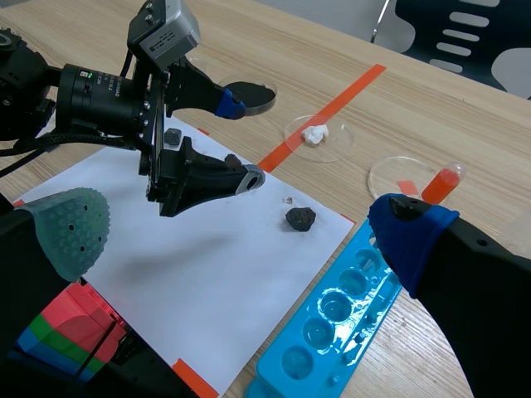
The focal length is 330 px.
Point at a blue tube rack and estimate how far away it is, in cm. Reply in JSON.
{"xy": [332, 316], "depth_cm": 27.1}
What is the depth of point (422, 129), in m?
0.452
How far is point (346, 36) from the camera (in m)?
0.618
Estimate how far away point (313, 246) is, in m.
0.328
